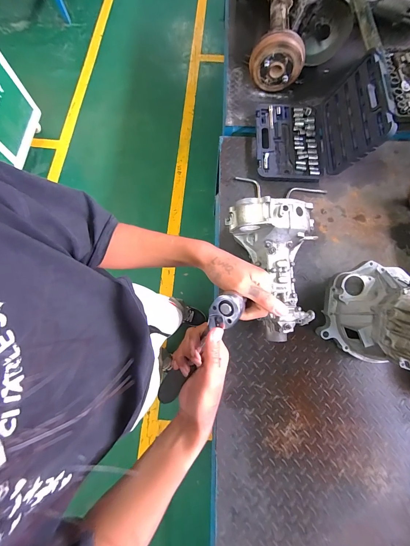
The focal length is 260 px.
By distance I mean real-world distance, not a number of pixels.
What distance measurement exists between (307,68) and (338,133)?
50.2cm

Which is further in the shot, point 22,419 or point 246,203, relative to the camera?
point 246,203

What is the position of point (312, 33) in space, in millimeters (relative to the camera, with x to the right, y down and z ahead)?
(526, -1170, 1192)

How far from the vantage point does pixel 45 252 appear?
312mm

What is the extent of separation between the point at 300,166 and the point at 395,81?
2.229 feet

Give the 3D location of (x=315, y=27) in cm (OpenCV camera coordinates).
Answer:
(53.0, -117.7, 116.9)

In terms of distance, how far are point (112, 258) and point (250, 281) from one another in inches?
9.67

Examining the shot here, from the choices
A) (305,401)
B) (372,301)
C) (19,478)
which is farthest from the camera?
(305,401)

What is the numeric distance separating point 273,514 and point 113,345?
80.5 centimetres

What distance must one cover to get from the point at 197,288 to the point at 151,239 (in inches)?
50.61

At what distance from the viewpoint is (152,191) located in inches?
82.17

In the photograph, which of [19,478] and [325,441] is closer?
[19,478]

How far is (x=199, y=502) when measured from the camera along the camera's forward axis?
136.8 cm

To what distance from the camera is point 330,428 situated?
34.55 inches

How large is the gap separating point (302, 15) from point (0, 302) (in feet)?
5.299

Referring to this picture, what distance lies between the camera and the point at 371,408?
0.888 meters

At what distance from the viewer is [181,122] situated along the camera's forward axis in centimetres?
202.7

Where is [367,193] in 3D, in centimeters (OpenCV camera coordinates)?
(68.8, -33.8, 107.6)

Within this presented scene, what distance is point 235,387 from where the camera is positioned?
89.0 cm

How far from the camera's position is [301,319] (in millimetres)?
776

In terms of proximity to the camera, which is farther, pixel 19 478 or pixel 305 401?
pixel 305 401

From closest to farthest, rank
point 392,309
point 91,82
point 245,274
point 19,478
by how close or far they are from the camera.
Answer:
point 19,478 → point 245,274 → point 392,309 → point 91,82

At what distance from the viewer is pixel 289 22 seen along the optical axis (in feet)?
3.590
